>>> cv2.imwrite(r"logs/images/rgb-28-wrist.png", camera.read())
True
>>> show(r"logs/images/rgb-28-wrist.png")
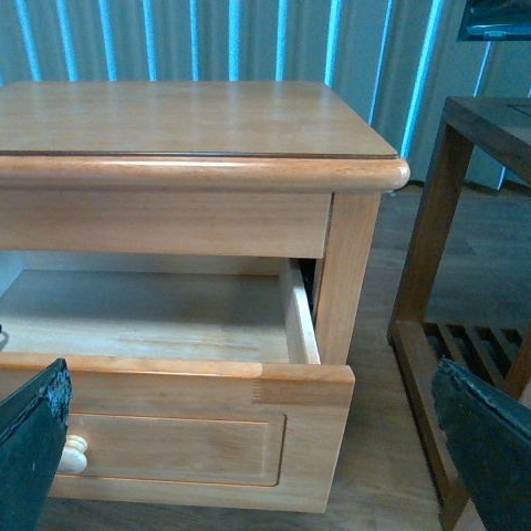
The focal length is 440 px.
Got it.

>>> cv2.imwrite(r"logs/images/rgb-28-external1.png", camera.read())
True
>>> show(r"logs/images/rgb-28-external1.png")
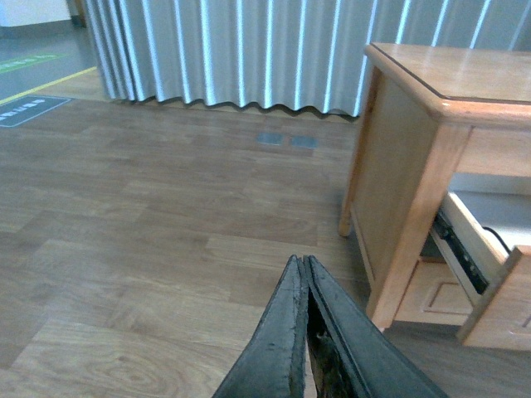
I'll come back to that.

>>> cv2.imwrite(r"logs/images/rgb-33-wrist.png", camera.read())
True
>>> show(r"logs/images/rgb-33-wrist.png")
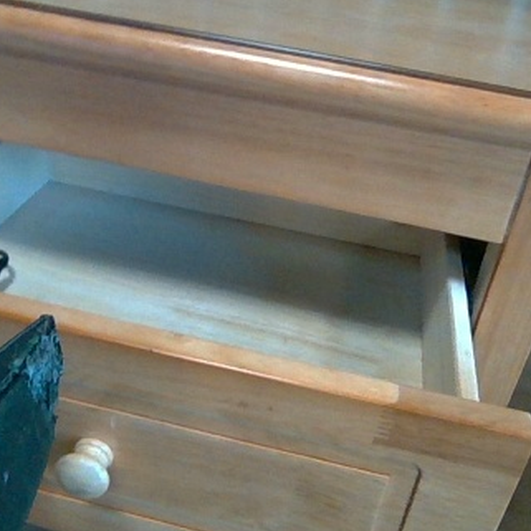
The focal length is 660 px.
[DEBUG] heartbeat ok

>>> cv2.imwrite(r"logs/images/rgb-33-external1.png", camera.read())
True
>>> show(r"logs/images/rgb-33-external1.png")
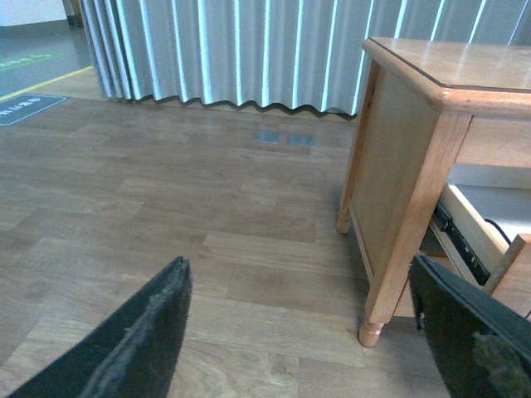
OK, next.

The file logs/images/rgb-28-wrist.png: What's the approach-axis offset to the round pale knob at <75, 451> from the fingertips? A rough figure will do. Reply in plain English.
118 millimeters in the pointing direction.
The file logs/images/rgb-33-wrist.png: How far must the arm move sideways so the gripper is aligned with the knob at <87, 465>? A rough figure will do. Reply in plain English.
89 millimeters to the left.
